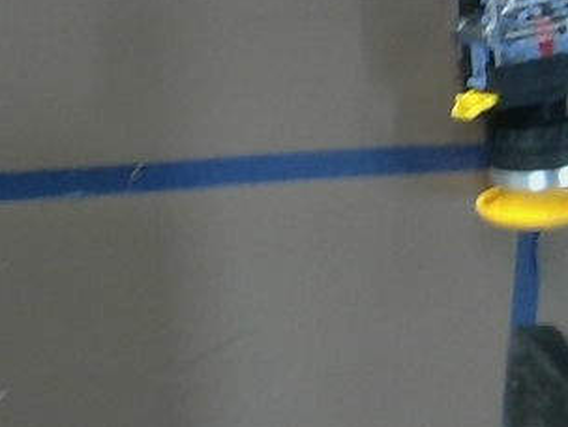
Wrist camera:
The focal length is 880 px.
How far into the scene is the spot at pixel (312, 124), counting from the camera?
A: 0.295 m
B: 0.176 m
A
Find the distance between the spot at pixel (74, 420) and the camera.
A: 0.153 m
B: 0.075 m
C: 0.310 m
C
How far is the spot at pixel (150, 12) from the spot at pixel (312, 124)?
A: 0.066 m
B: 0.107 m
A
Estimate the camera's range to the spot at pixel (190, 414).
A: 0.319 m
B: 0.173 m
A
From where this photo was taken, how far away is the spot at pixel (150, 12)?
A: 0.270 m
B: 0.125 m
A
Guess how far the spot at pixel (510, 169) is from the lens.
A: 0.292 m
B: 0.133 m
A
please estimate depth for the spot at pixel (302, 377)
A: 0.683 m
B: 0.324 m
B
